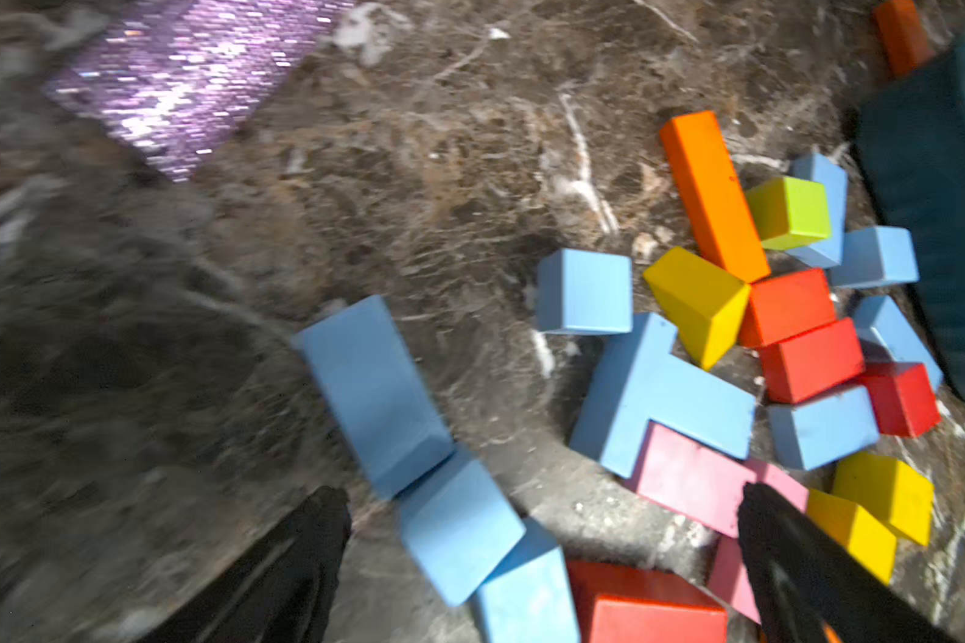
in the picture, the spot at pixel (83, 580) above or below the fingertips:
below
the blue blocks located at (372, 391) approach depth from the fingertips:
1.8 inches
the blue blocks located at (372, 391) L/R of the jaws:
left
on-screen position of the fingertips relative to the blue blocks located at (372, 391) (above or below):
below
